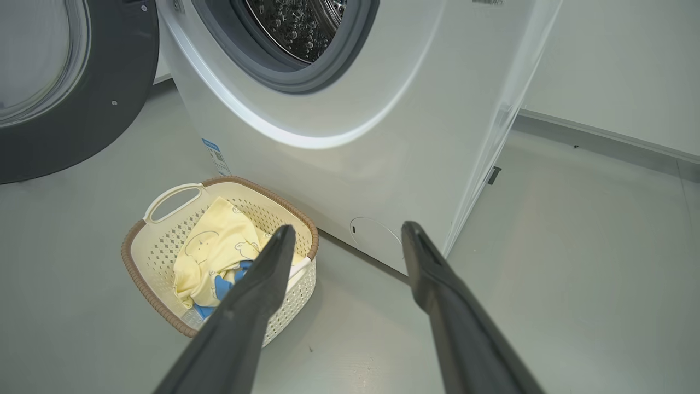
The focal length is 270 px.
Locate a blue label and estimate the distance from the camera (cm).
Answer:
(215, 156), 65.4 cm

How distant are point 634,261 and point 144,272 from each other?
89.2 cm

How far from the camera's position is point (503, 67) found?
21.1cm

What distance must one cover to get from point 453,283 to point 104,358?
0.603 meters

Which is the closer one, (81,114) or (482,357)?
(482,357)

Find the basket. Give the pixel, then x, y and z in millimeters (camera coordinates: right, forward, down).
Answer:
(158, 257), at (-331, 476, 108)

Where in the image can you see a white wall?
[618,66]

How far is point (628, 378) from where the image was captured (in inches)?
15.00

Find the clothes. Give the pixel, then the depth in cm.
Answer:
[219, 249], 50.6 cm

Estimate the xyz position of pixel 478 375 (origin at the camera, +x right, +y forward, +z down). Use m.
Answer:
(0.030, 0.062, 0.041)

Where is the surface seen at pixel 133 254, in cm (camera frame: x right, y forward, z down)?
(-32.7, 41.1, 9.0)

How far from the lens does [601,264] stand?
0.521 meters

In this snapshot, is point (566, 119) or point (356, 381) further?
point (566, 119)

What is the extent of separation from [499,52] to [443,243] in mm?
246

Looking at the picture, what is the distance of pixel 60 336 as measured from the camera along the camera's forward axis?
17.96 inches

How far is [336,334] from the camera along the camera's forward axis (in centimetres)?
44.9

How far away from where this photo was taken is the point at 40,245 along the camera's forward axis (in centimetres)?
60.2

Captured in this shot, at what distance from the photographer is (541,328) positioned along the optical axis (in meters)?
0.441

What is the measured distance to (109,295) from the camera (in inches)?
20.16

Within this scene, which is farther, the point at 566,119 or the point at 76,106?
the point at 566,119

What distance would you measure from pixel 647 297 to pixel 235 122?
815 mm

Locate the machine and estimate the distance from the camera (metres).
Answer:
(355,153), 0.367 metres
